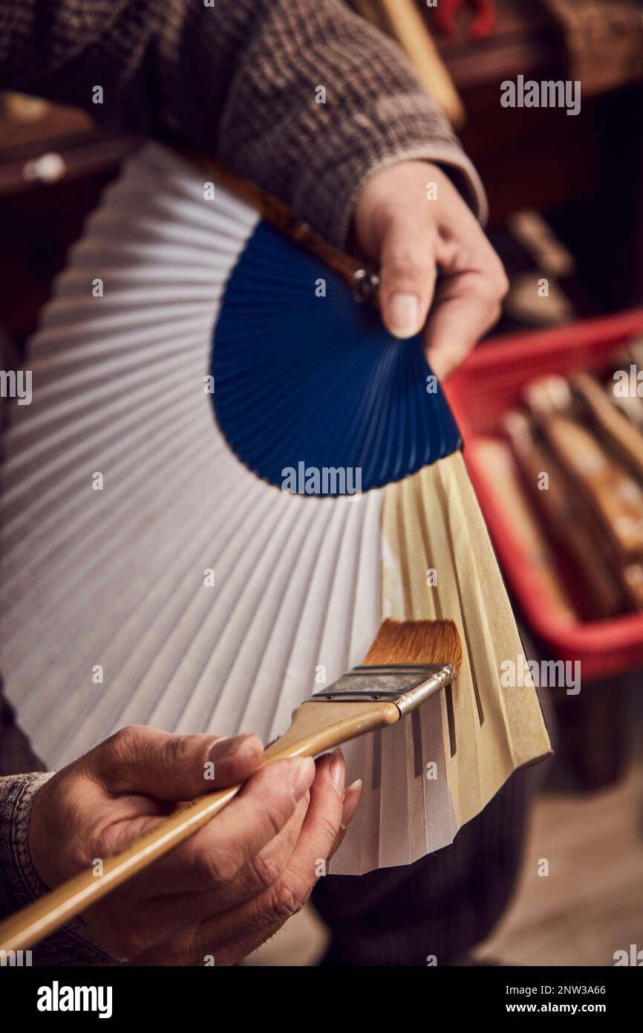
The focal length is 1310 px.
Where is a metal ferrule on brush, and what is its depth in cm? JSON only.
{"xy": [390, 684], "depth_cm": 58.0}
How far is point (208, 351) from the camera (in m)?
0.785
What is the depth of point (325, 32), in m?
0.833
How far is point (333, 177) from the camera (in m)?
0.787
